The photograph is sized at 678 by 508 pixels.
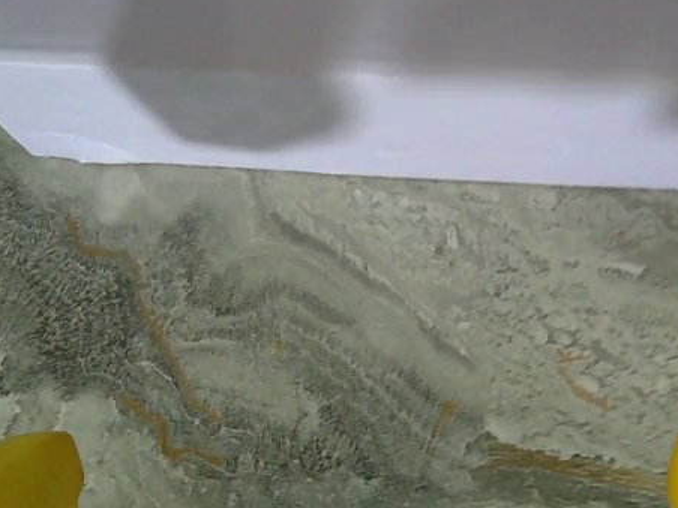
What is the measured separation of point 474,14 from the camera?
4.40 inches

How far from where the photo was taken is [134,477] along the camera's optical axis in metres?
0.13

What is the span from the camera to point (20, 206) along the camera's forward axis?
149 mm

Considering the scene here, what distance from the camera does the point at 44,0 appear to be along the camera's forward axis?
0.383ft

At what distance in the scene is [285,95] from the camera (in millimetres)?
118

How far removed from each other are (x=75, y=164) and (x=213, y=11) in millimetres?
61

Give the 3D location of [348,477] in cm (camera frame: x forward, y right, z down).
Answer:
(12.9, 0.2, 4.9)

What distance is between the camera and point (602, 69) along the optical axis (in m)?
0.11

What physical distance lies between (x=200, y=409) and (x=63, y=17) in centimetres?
8.7

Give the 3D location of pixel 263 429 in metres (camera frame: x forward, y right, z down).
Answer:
(0.133, -0.017, 0.039)

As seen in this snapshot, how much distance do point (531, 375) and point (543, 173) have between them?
0.155ft

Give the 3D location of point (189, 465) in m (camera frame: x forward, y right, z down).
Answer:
(0.132, -0.033, 0.047)

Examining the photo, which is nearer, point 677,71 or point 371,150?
point 677,71

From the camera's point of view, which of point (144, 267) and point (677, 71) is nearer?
point (677, 71)

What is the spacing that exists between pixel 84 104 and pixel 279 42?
0.05 meters

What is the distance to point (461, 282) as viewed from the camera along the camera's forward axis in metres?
0.14

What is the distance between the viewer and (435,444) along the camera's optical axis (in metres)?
0.13

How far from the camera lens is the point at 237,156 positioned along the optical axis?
0.14 meters

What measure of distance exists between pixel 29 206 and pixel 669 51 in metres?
0.15

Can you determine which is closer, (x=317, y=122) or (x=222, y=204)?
(x=317, y=122)

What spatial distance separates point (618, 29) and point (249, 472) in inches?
4.68
